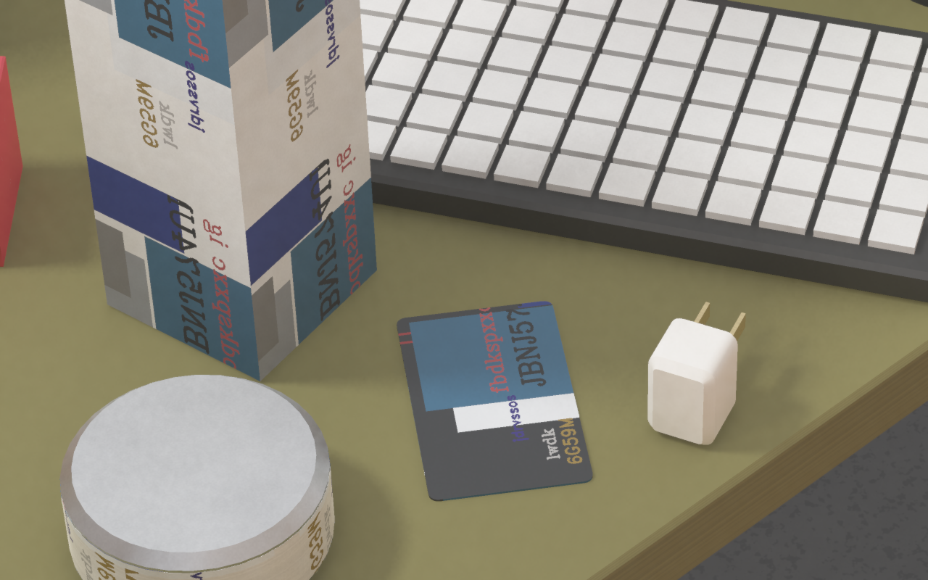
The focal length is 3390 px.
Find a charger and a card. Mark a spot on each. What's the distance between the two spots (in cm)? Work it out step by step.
Charger: pixel (693, 378), depth ~ 108.8 cm
Card: pixel (493, 402), depth ~ 112.7 cm
Difference across the image ~ 6.5 cm
Depth difference = 112.7 - 108.8 = 3.9 cm
Total distance = sqrt(difference across the image**2 + depth difference**2) = sqrt(6.5**2 + 3.9**2) = 7.6 cm
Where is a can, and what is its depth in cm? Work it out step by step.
Position in the image: (199, 485)
Edges: (60, 477), (330, 477)
Size in the image = 330 - 60 = 270 px
True size ~ 8.5 cm
Distance from the camera = focal length * true size / size in the image = 3390 * 8.5 / 270 = 106.7 cm
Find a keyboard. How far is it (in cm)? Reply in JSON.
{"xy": [660, 130], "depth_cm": 120.0}
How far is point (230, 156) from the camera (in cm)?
107.0
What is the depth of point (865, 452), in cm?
236.1
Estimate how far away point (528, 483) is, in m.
1.10
